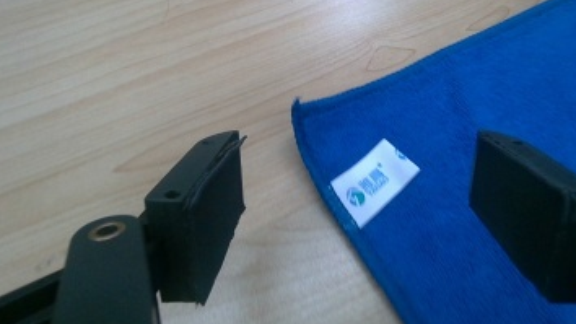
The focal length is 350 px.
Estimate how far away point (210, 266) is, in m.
0.078
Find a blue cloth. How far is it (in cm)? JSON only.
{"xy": [552, 80], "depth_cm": 18.0}
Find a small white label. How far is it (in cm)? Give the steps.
Pixel: (375, 179)
Edge pixels: (358, 162), (390, 199)
Apparent span = √((390 − 358)² + (199 − 162)²) = 49 px
Real span ≈ 2.0 cm
Depth = focal length × real span ÷ apparent span = 350 × 2.0 ÷ 49 = 14.3 cm
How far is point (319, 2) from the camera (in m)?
0.213
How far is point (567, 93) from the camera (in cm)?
17.6
